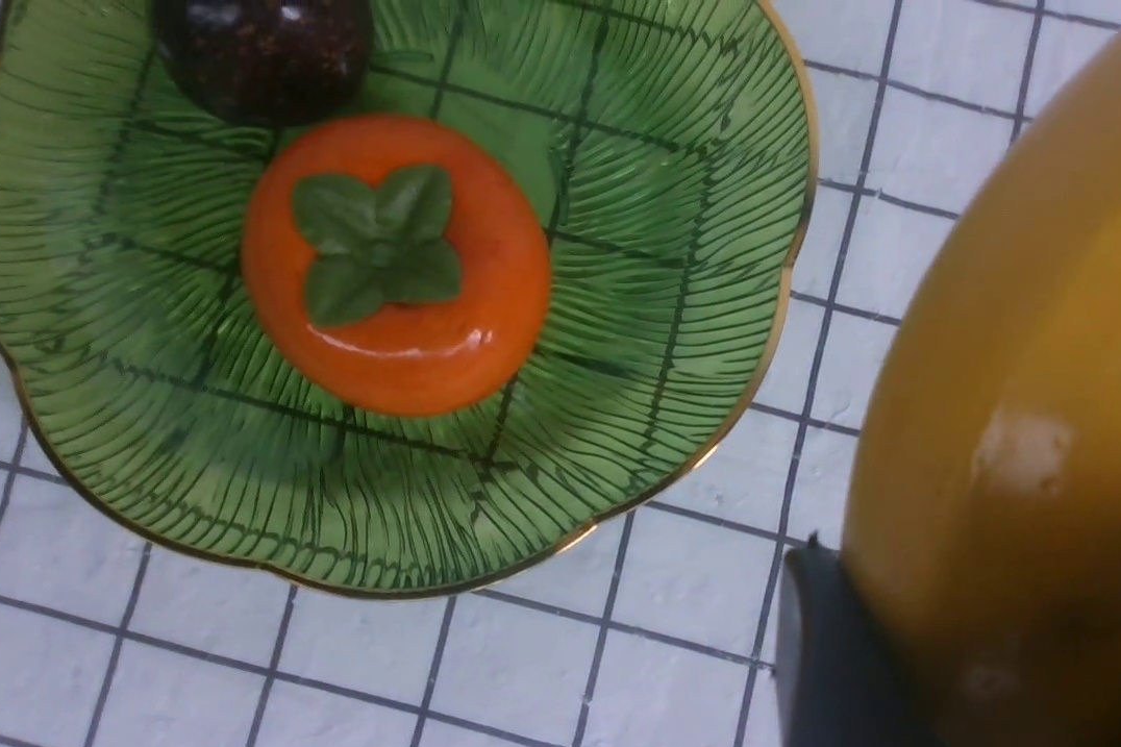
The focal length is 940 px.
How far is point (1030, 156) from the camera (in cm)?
8.4
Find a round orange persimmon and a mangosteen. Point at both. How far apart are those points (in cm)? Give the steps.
Round orange persimmon: pixel (413, 363), depth ≈ 25.9 cm
Mangosteen: pixel (264, 58), depth ≈ 27.3 cm
Difference in the image plane ≈ 9.9 cm
Depth difference = 27.3 - 25.9 = 1.4 cm
Distance = √(difference in the image plane² + depth difference²) = √(9.9² + 1.4²) = 10.0 cm
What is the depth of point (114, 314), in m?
0.31
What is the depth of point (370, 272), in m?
0.26
